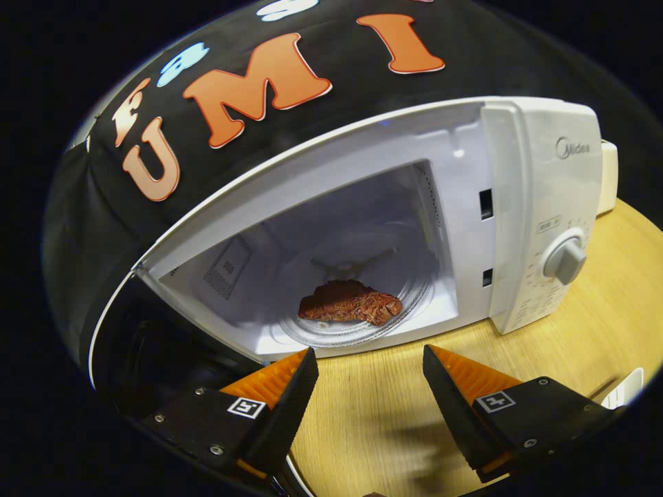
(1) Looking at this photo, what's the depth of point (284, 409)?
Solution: approximately 0.072 m
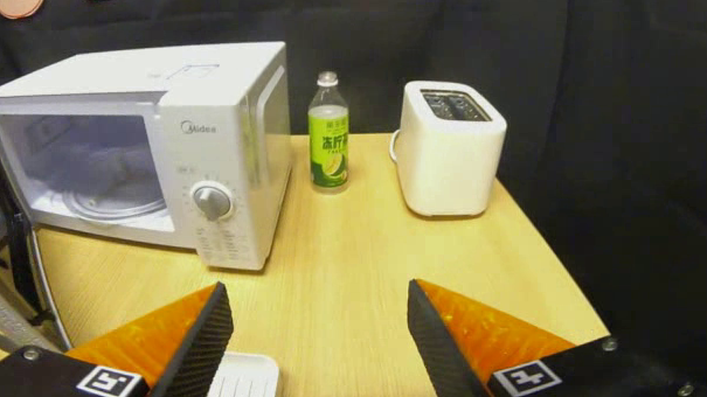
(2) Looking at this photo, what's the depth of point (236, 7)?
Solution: approximately 0.643 m
